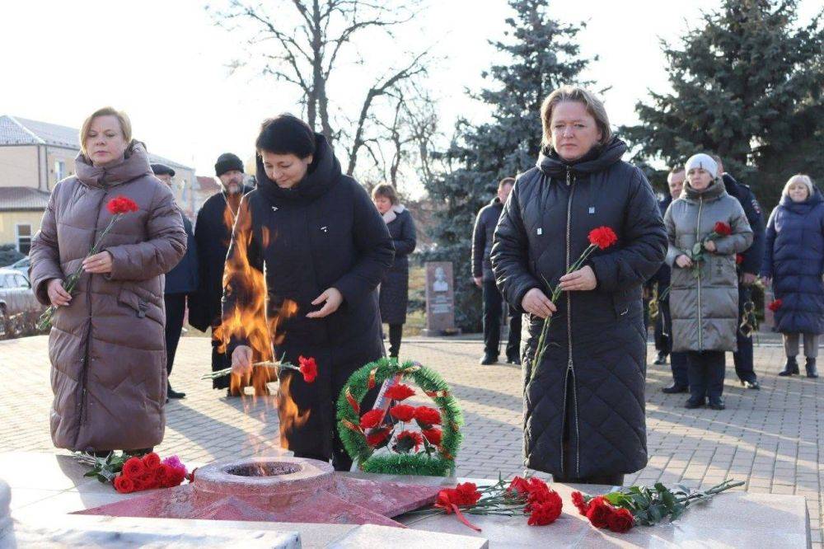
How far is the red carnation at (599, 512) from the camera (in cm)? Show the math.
Endpoints: (602, 497), (596, 527)
True size ≈ 10.8 cm
Size in the image = √((602 - 596)² + (527 - 497)²) = 31 px
Focal length ≈ 970 px
Distance from the camera = focal length × true size / size in the image = 970 × 10.8 / 31 = 337.9 cm
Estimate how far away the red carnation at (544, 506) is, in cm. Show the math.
Endpoints: (548, 490), (548, 525)
True size ≈ 12.5 cm
Size in the image = 525 - 490 = 35 px
Distance from the camera = focal length × true size / size in the image = 970 × 12.5 / 35 = 346.4 cm
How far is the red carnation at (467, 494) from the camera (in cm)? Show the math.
Endpoints: (466, 481), (472, 505)
True size ≈ 9.5 cm
Size in the image = √((472 - 466)² + (505 - 481)²) = 25 px
Distance from the camera = focal length × true size / size in the image = 970 × 9.5 / 25 = 368.6 cm
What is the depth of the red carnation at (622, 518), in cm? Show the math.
Endpoints: (606, 519), (634, 519)
True size ≈ 9.8 cm
Size in the image = 634 - 606 = 28 px
Distance from the camera = focal length × true size / size in the image = 970 × 9.8 / 28 = 339.5 cm
